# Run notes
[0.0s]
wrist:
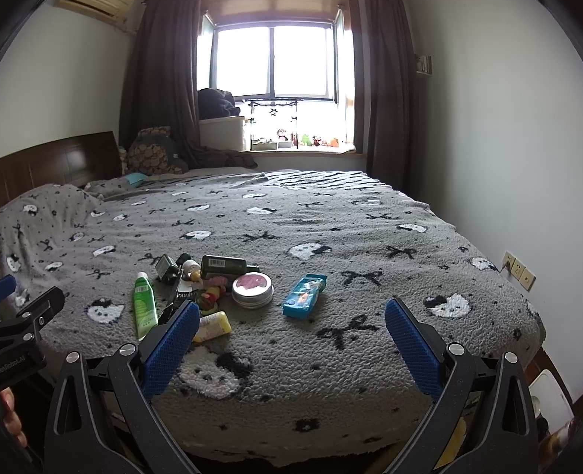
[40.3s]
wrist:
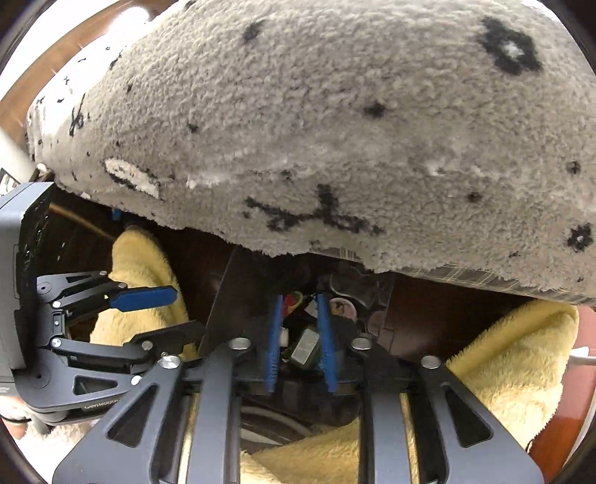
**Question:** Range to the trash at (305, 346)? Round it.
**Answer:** ~37 cm.

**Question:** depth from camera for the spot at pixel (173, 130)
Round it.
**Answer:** ~12 cm.

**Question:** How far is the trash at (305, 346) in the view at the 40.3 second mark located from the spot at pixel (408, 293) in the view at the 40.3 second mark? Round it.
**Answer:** ~20 cm.

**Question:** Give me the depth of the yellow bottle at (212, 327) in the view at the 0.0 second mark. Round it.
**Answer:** ~27 cm.

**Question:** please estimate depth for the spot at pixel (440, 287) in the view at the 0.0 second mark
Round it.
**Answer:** ~36 cm.

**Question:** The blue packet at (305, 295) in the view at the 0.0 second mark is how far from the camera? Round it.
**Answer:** ~35 cm.

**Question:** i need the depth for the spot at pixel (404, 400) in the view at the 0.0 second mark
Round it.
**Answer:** ~20 cm.

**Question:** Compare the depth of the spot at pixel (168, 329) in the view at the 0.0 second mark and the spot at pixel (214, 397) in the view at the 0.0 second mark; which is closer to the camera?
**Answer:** The spot at pixel (168, 329) in the view at the 0.0 second mark.

